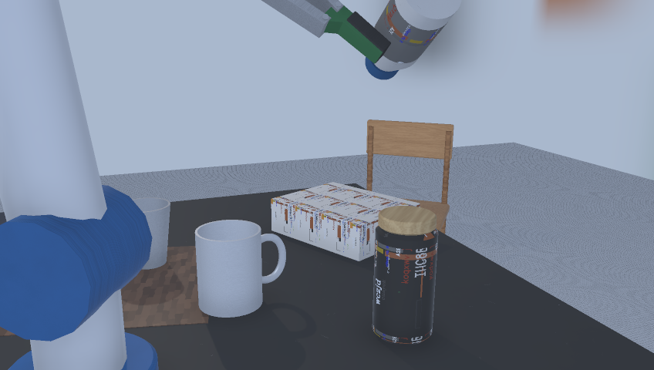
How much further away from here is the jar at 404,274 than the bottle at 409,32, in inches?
9.4

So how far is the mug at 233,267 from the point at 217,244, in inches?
1.4

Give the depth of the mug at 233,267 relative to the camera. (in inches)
28.4

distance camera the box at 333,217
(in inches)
37.0

